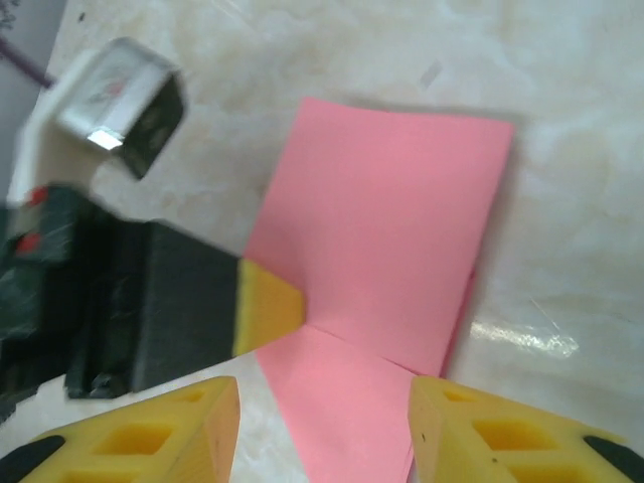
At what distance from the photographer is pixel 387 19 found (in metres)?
0.212

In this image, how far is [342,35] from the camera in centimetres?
22.7

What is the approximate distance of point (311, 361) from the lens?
7.08 inches

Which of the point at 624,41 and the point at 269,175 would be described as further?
the point at 269,175

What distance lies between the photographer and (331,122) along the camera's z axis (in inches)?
7.89

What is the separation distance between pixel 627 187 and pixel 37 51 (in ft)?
2.227

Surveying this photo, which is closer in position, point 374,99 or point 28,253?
point 28,253

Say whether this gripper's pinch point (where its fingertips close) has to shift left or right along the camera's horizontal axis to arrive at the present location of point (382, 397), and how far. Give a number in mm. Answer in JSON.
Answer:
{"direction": "right", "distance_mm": 24}

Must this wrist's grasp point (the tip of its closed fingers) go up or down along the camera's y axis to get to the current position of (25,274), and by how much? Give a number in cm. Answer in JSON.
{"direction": "up", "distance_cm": 2.8}

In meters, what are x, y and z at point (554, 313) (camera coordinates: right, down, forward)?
(0.083, 0.024, 0.141)

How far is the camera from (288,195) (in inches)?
7.99

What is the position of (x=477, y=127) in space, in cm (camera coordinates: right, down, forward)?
(6.6, -5.0, 16.7)

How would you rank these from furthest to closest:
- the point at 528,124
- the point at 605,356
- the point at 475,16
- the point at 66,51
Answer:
the point at 66,51 > the point at 475,16 > the point at 528,124 > the point at 605,356

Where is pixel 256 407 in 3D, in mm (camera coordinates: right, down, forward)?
(-34, 83, 202)

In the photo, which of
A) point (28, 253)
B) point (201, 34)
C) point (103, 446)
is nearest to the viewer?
point (103, 446)

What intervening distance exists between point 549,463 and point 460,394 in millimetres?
23

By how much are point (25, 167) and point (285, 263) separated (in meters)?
0.110

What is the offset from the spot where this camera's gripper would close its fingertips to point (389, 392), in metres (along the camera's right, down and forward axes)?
(0.027, 0.025, 0.068)

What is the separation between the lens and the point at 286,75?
0.246 meters

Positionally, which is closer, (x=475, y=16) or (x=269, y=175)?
(x=475, y=16)

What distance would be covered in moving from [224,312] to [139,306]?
2.8cm

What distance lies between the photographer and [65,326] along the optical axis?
111 mm

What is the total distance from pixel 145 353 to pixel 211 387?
55mm

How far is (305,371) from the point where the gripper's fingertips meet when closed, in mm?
90

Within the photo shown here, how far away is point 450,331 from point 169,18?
35.7 cm

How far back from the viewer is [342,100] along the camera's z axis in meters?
0.217

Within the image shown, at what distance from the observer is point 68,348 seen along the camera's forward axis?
4.83 inches
